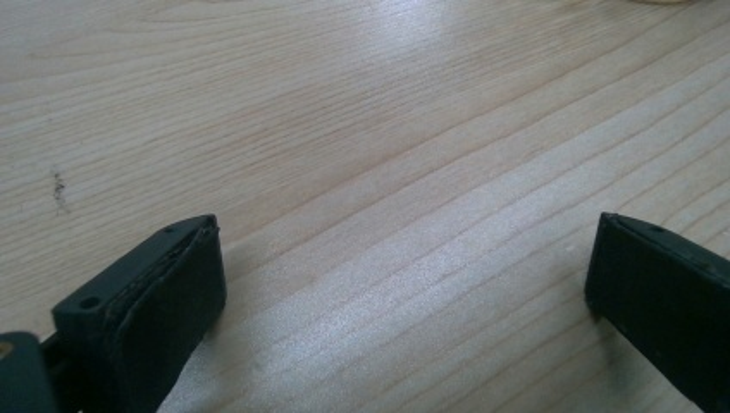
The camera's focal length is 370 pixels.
Prompt: How much larger is the depth of pixel <229, 36> than that of pixel <350, 248>? Report lengths in cm.
Response: 3.4 centimetres

Prompt: Camera-to-pixel <346, 47> range? Report lengths in cm.
Response: 13.6 centimetres

Prompt: What's the as-the-crow-flies distance from pixel <324, 38> to pixel <510, 88>? Report lengths in cm.
Response: 6.9 centimetres

